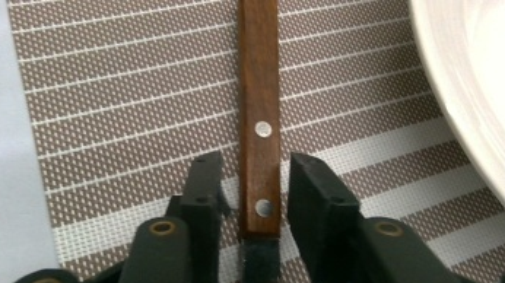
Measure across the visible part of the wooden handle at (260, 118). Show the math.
Physical size: about 1.1 cm
Endpoints: (241, 119), (278, 118)
Size in pixels = sqrt((278 - 241)^2 + (119 - 118)^2) = 37 px
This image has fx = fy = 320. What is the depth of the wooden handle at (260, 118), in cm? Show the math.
Depth = focal length * physical size / size in pixels = 320 * 1.1 / 37 = 9.5 cm
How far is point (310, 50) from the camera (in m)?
0.14
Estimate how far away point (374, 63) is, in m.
0.14
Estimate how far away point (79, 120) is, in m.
0.11
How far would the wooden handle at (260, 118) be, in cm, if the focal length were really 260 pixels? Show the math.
Depth = focal length * physical size / size in pixels = 260 * 1.1 / 37 = 7.7 cm
